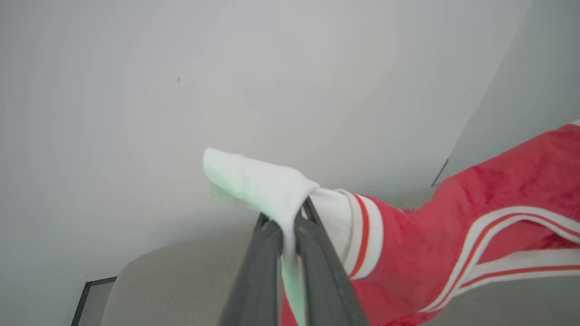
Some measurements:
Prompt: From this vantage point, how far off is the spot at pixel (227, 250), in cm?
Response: 49.0 cm

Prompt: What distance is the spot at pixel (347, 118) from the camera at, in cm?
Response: 51.0 cm

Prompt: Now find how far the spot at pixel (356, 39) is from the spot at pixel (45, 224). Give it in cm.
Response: 74.6 cm

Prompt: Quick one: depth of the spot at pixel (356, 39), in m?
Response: 0.401 m

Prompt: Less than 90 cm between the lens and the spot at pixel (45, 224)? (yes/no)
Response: yes

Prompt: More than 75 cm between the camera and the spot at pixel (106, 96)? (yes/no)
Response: no

